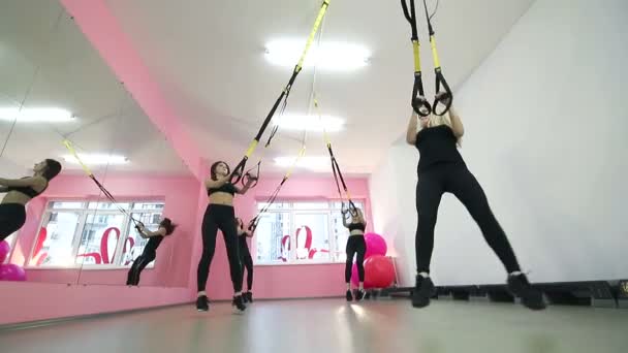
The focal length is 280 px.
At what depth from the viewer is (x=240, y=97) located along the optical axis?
4582mm

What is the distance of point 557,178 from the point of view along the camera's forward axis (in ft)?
8.72

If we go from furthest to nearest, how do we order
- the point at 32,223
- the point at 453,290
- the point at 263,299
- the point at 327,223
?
1. the point at 327,223
2. the point at 263,299
3. the point at 453,290
4. the point at 32,223

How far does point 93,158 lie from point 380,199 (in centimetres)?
567

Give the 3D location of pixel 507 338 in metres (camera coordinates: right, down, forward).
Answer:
(0.75, 0.62, 1.09)

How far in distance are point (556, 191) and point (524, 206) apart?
0.39 meters

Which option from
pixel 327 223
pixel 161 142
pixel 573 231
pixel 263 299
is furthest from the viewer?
pixel 327 223

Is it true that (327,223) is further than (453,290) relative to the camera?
Yes

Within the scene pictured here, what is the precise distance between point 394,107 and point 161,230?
433cm

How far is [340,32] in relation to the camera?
11.3ft

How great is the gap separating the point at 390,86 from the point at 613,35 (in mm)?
2518

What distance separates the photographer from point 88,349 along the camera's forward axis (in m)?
1.17

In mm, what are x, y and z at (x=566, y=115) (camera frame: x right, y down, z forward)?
(2330, -567, 2611)

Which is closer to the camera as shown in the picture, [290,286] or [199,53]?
[199,53]

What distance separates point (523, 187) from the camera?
3021mm

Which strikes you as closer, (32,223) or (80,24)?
(32,223)

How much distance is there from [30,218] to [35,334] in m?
0.82

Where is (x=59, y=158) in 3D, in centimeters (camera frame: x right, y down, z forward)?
(-214, -15, 238)

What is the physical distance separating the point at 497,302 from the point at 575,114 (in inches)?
72.8

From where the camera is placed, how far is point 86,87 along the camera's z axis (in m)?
2.94

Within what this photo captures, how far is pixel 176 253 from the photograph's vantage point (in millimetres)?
4801

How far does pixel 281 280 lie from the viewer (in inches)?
259

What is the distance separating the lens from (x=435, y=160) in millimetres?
1808
